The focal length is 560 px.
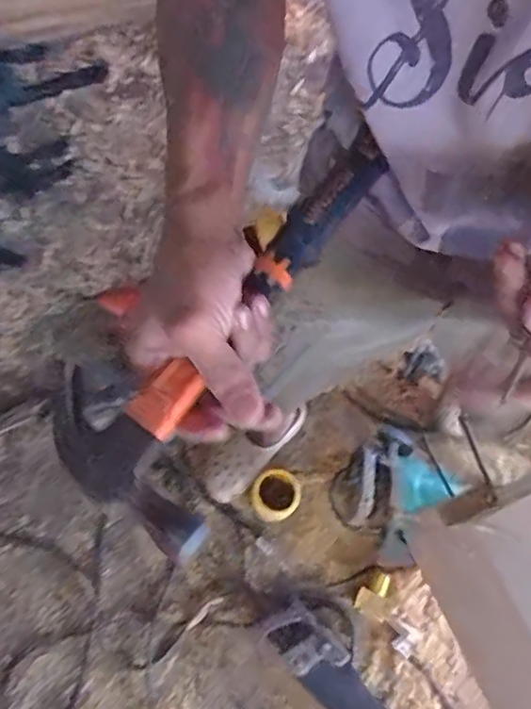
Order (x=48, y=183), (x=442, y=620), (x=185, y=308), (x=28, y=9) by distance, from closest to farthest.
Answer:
(x=185, y=308), (x=442, y=620), (x=48, y=183), (x=28, y=9)

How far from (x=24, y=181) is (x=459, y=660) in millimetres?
1606

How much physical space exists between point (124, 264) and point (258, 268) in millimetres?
1168

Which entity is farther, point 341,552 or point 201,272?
point 341,552

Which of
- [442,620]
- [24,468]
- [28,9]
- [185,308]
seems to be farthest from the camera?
[28,9]

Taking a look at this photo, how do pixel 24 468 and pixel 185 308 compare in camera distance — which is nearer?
pixel 185 308

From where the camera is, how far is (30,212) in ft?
5.087

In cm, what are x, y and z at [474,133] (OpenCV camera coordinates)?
(12.9, -13.6, 34.4)

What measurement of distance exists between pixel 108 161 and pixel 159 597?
1.172m

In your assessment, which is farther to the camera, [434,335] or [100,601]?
[100,601]

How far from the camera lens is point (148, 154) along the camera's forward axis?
1602mm

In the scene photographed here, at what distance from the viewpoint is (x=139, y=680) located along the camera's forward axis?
3.692 ft

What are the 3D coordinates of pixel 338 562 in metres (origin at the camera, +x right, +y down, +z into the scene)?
(0.158, 0.448, 1.211)

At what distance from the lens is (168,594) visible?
47.04 inches

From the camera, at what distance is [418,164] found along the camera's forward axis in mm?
380

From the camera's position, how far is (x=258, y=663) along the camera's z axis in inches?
44.85

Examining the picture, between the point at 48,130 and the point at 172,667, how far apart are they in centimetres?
144.9

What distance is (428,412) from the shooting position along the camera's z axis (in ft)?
4.322

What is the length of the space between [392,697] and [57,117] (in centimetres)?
172.2

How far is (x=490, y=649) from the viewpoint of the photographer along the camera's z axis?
1.414 ft

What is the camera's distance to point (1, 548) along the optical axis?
1.217 meters

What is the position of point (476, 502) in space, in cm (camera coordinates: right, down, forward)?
(15.0, 10.4, 39.8)

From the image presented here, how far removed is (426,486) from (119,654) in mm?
721
